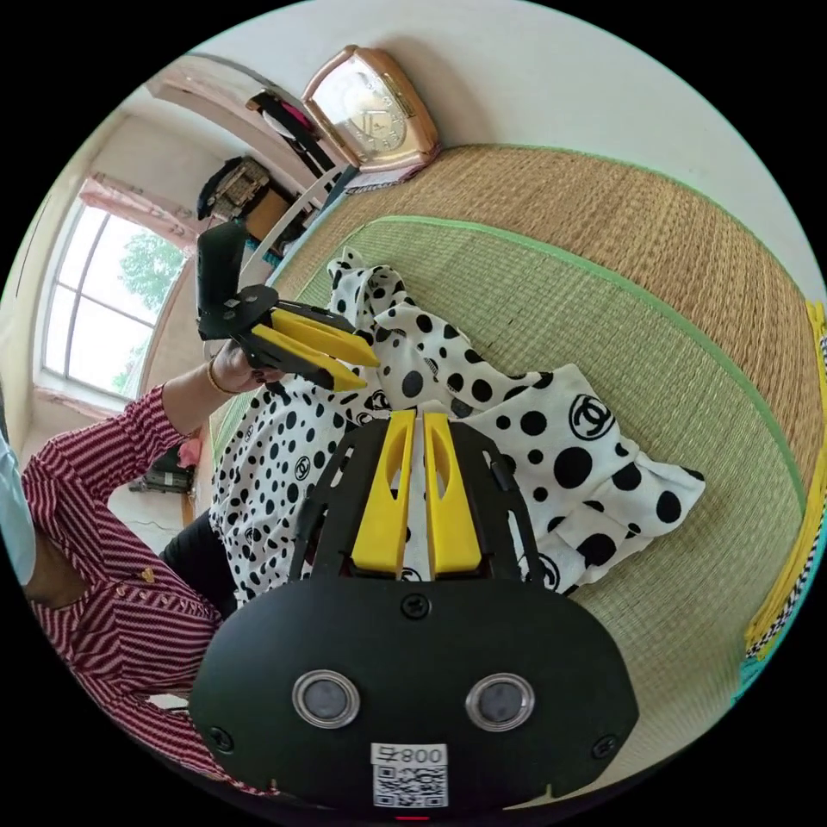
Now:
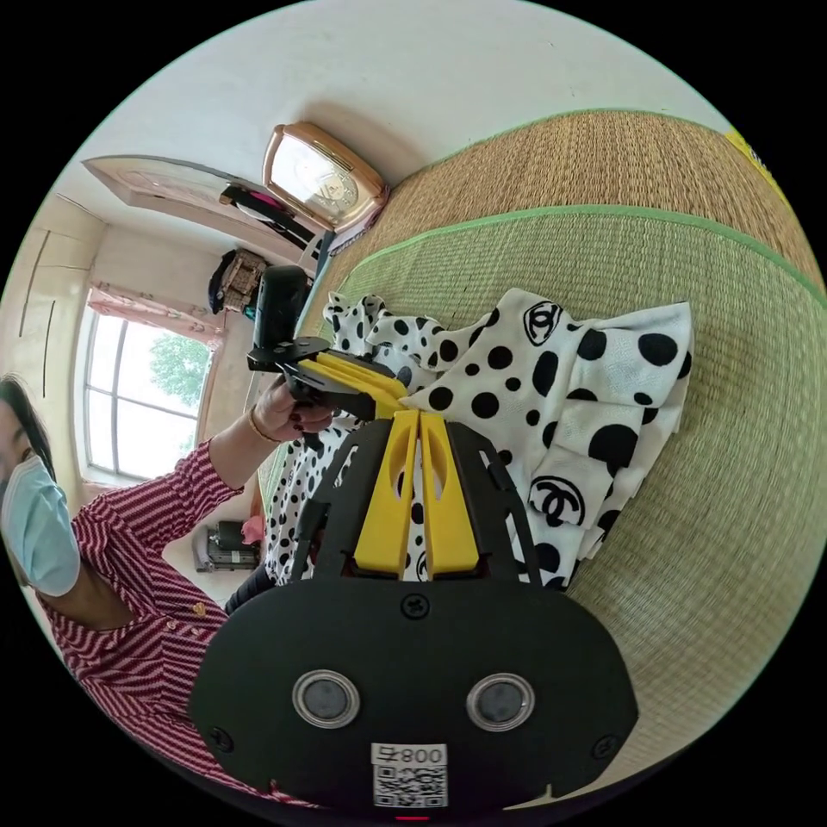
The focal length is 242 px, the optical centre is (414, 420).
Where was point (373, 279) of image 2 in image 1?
[395, 246]
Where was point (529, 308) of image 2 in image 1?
[583, 394]
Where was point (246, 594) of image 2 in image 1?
[187, 544]
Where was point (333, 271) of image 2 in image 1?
[345, 212]
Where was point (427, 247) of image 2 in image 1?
[476, 244]
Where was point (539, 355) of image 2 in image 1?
[574, 445]
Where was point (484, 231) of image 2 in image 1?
[550, 263]
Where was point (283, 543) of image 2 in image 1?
[234, 501]
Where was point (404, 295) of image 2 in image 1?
[434, 288]
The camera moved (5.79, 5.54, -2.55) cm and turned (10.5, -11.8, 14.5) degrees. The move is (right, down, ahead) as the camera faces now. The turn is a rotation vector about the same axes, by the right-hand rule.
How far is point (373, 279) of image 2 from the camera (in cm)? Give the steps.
Match in image 1: (395, 246)
Lens distortion: too large to triangulate
Estimated depth ≈ 39.6 cm
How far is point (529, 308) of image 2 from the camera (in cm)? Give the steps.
Match in image 1: (583, 394)
Lens distortion: too large to triangulate
Estimated depth ≈ 15.1 cm
